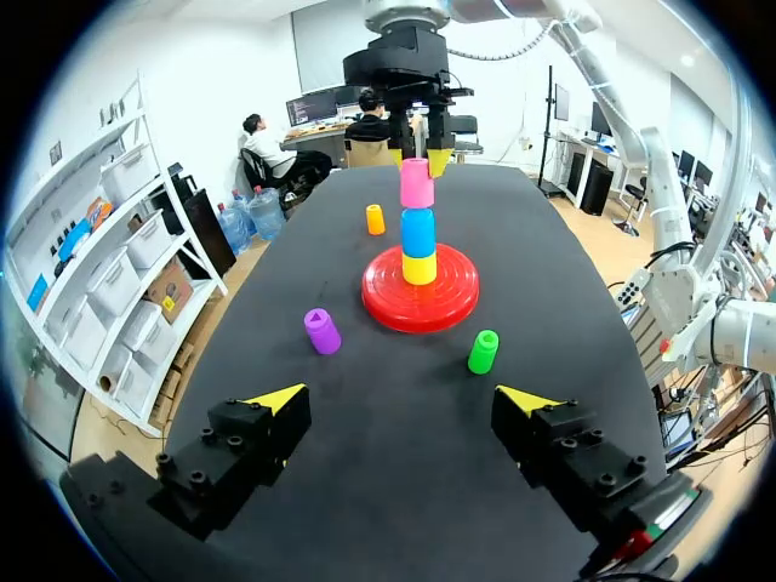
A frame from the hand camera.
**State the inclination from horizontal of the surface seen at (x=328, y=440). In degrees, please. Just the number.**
0

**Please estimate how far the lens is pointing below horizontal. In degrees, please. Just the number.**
44

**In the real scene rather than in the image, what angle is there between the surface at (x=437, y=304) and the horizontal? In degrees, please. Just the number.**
4

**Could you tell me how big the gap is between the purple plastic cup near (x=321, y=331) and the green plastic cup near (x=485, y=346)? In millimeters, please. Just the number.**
156

